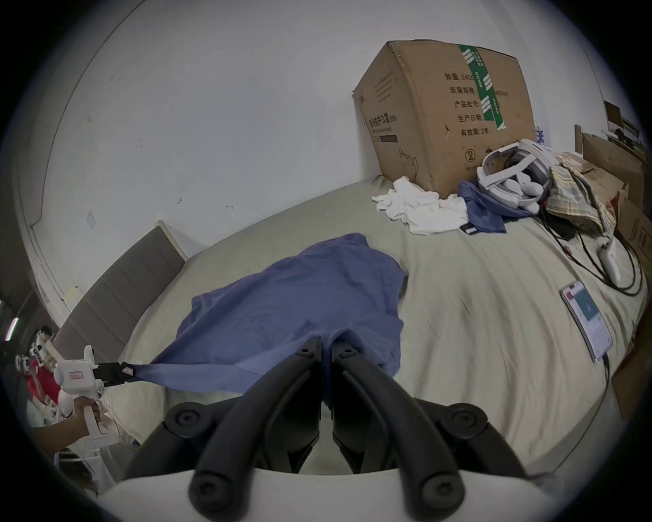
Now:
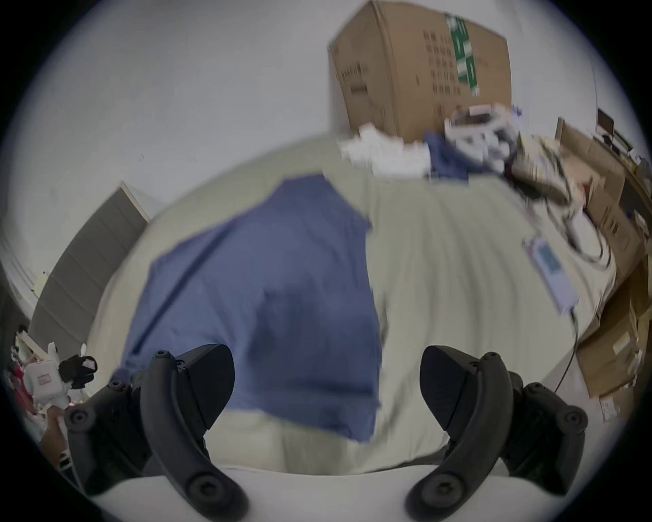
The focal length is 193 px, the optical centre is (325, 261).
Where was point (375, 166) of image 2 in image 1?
[412, 223]
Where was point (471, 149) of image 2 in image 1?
[505, 194]
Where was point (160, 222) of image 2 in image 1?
[198, 263]
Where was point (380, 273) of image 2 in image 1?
[418, 347]
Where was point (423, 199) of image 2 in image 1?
[461, 259]
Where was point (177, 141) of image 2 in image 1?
[216, 187]
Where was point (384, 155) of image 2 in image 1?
[420, 211]
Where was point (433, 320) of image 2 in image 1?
[467, 394]
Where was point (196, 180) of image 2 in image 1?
[234, 226]
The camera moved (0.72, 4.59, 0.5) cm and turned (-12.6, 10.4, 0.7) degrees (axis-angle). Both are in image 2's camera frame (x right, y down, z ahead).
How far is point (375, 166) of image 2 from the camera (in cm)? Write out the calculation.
Same point in image 1: (412, 223)
Lens distortion: too large to triangulate
Depth ~ 44.4 cm
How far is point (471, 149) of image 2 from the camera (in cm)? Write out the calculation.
Same point in image 1: (505, 194)
Lens distortion: too large to triangulate
Depth ~ 34.5 cm
